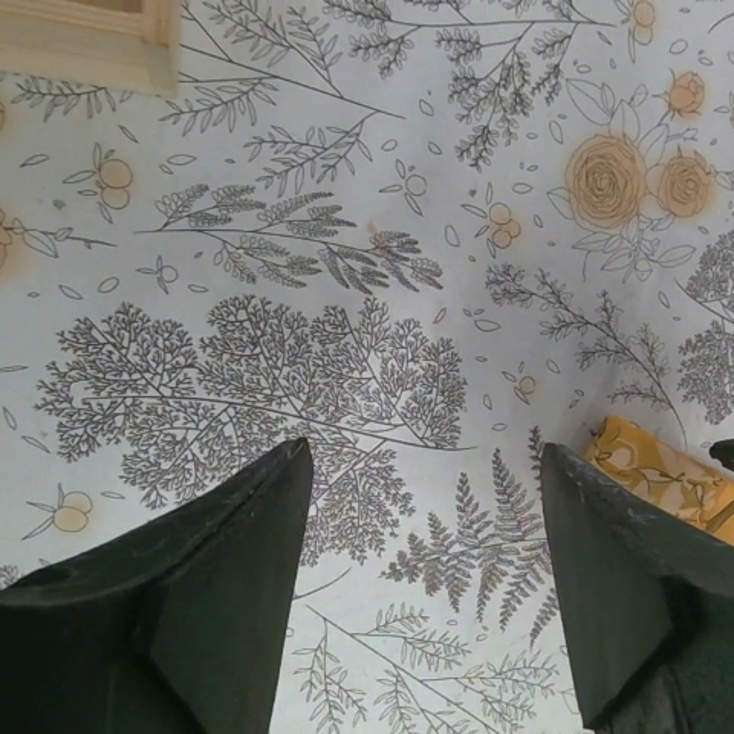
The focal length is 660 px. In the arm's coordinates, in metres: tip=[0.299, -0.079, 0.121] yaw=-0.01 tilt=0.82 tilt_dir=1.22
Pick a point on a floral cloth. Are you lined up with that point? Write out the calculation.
Floral cloth: at (473, 222)
Spot straight below the gripper: (327, 392)
Error right in the picture: about 0.059 m
Error up in the picture: about 0.066 m
Picture right, in the arm's axes = (cos(yaw), sin(yaw)) = (cos(-0.01), sin(-0.01)) = (1.000, -0.010)
Picture up, in the arm's axes = (-sin(yaw), cos(yaw)) = (0.010, 1.000)
Move = error right * picture right + error up * picture up = 0.059 * (1.000, -0.010) + 0.066 * (0.010, 1.000) = (0.060, 0.065) m
Target = tip + move = (0.299, -0.079) + (0.060, 0.065) = (0.359, -0.014) m
Distance to move = sqrt(0.060^2 + 0.065^2) = 0.088 m
Lined up (within 0.02 m)? 0.088 >= 0.02, so no
